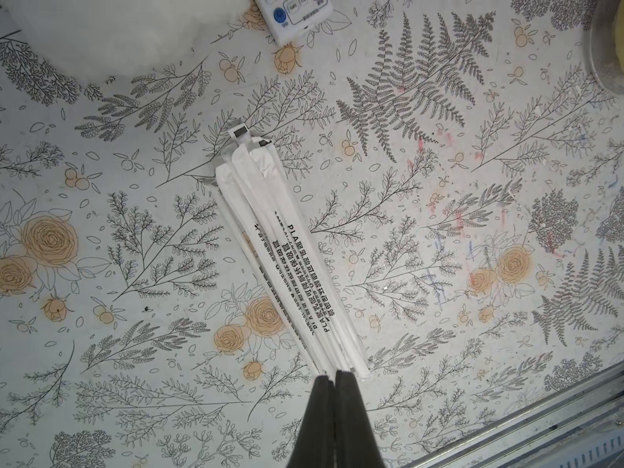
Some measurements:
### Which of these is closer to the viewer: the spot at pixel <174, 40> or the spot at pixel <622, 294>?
the spot at pixel <174, 40>

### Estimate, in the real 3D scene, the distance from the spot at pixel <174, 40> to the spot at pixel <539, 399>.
~19.2 in

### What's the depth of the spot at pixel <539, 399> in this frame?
~12.0 in

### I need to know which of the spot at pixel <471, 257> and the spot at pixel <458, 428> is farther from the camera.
the spot at pixel <458, 428>

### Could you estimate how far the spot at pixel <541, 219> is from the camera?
~10.1 in

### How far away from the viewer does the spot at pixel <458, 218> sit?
~9.9 in

